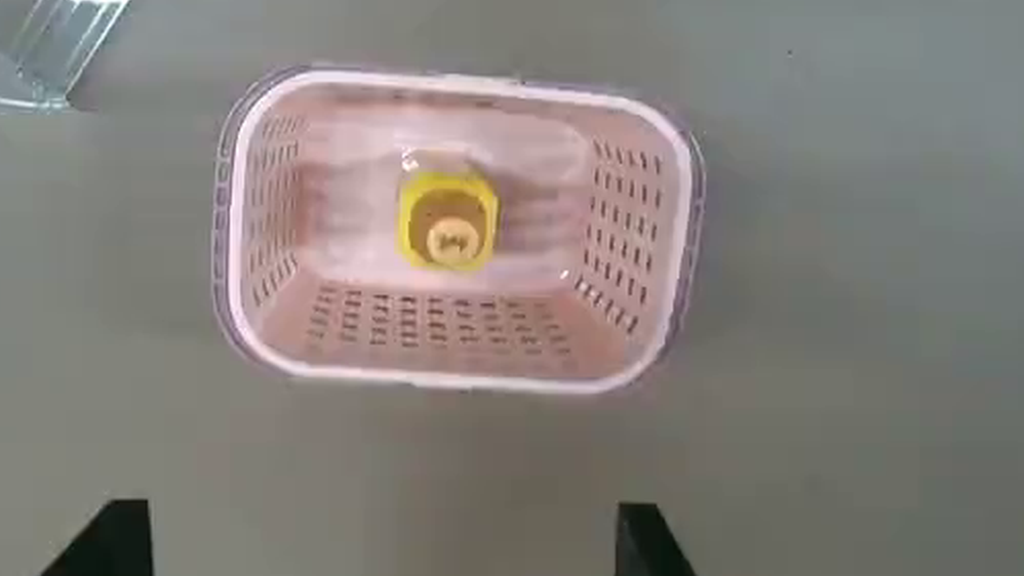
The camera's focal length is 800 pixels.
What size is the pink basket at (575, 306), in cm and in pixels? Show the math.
True size ≈ 29.7 cm
Edges: (217, 213), (693, 250)
Apparent size = √((693 - 217)² + (250 - 213)²) = 477 px
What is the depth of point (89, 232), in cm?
65.5
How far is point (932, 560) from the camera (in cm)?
76.6
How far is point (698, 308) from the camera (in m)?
0.70
